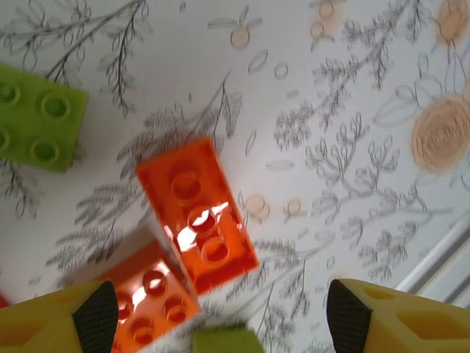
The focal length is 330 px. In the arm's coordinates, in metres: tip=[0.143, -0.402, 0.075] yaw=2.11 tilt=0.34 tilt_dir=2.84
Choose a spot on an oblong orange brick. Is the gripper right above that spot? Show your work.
Oblong orange brick: at (196, 217)
Where the gripper would land: (192, 234)
Offset right in the image ≈ 0.001 m
Offset up in the image ≈ 0.008 m
Image right, in the arm's axes = (cos(yaw), sin(yaw)) = (cos(2.11), sin(2.11)) = (-0.513, 0.858)
Image up, in the arm's axes = (-sin(yaw), cos(yaw)) = (-0.858, -0.513)
Move = offset right × image right + offset up × image up = 0.001 × (-0.513, 0.858) + 0.008 × (-0.858, -0.513) = (-0.007, -0.003) m
New position = tip + move = (0.143, -0.402) + (-0.007, -0.003) = (0.136, -0.405) m
Distance to move = √((-0.007)² + (-0.003)²) = 0.008 m
Lined up (within 0.02 m)? 0.008 < 0.02, so yes
